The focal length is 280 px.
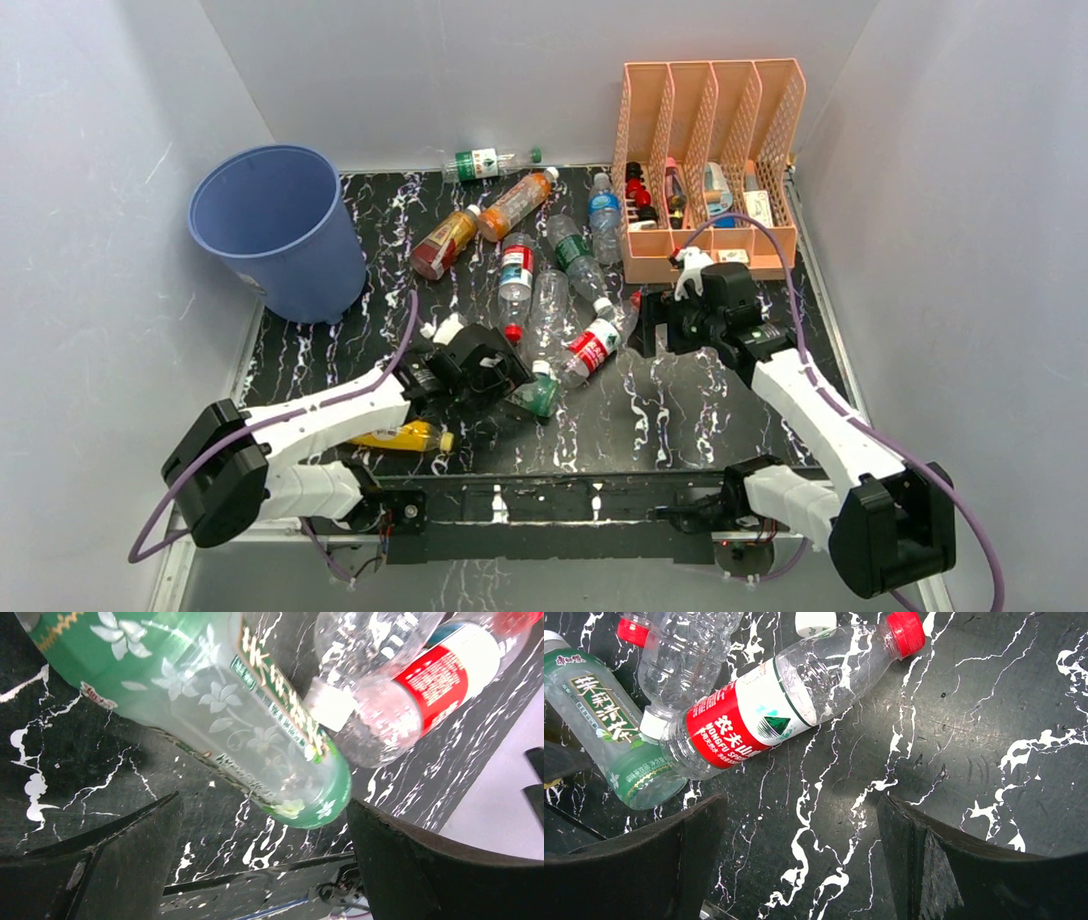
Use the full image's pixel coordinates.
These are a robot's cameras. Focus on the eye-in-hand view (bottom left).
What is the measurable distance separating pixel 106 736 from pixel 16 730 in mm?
35

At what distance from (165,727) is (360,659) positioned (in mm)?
114

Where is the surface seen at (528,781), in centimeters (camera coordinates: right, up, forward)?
(49.6, -2.3, 51.9)

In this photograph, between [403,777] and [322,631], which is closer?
[322,631]

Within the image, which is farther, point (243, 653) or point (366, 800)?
point (366, 800)

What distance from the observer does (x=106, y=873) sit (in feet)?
0.267

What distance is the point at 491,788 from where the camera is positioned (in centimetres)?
55.9

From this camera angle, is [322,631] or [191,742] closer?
[191,742]

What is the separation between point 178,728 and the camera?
103mm

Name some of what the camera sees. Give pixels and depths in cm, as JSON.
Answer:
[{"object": "green bottle", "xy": [212, 708], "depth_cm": 10.0}]

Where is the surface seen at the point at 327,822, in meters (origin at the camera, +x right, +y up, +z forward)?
(0.040, -0.035, 0.183)

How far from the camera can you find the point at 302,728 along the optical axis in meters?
0.139

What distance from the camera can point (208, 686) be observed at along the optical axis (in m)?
0.094

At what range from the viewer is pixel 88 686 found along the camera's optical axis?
86 millimetres

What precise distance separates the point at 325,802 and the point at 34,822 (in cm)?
16.0

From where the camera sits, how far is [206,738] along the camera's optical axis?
10.9cm

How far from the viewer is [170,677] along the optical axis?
8.6cm
